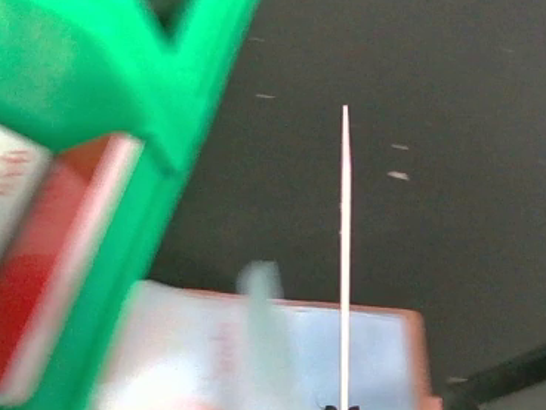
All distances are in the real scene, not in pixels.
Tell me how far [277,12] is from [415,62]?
88 mm

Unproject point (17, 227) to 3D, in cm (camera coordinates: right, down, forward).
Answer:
(-8.7, 0.8, 20.8)

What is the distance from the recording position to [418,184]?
306mm

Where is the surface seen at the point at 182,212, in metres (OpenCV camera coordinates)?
(-0.036, 0.003, 0.244)

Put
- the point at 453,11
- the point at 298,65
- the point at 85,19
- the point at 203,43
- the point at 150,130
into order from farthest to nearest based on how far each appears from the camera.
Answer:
the point at 453,11
the point at 298,65
the point at 203,43
the point at 150,130
the point at 85,19

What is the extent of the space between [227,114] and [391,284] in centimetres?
11.0

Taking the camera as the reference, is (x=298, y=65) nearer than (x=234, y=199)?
No

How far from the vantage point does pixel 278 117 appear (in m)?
0.283

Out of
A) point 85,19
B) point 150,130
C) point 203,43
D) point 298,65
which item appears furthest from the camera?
point 298,65

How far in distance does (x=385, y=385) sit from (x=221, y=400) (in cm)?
7.3

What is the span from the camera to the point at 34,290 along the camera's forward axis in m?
0.169

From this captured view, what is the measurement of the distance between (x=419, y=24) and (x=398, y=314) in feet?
0.624

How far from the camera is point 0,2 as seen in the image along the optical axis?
0.170 m

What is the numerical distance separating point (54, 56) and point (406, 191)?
0.597 ft

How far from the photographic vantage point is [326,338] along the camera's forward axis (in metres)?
0.236

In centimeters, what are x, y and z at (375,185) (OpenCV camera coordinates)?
(5.2, -1.0, 29.3)

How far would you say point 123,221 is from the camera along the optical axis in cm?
19.0

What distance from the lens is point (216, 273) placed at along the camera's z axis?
0.240 meters

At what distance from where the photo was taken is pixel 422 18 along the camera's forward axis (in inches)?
14.23

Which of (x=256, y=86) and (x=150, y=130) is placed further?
(x=256, y=86)

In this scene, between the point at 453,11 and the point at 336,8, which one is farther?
the point at 453,11

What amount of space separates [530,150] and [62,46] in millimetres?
289

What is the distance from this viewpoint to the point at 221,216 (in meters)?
0.250
